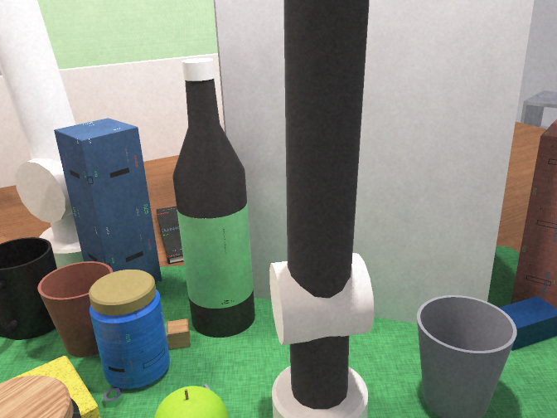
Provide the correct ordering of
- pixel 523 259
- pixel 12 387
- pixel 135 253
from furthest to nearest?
pixel 135 253
pixel 523 259
pixel 12 387

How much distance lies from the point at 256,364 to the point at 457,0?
40.0 cm

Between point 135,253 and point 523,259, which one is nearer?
point 523,259

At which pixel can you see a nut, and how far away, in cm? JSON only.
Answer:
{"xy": [113, 400], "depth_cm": 48.2}

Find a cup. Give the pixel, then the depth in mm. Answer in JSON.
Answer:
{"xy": [73, 308], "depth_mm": 517}

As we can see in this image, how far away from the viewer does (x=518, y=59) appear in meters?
0.443

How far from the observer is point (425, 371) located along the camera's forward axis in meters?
0.454

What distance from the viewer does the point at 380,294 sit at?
1.914 ft

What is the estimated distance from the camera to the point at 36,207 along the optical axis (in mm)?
707

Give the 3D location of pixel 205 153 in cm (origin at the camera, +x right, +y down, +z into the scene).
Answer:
(-7.3, -5.5, 49.9)

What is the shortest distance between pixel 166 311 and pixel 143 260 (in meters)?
0.079

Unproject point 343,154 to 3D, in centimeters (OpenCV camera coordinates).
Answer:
(4.2, -3.5, 32.3)

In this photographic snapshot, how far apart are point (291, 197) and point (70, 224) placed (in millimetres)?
483

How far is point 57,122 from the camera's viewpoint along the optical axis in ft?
2.219

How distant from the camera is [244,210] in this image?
1.761 ft

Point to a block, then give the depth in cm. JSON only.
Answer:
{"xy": [534, 321], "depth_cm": 53.3}

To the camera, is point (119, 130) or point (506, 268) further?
point (506, 268)

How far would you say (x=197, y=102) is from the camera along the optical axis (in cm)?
48.9

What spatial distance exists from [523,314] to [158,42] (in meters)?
1.359

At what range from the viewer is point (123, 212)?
0.621m
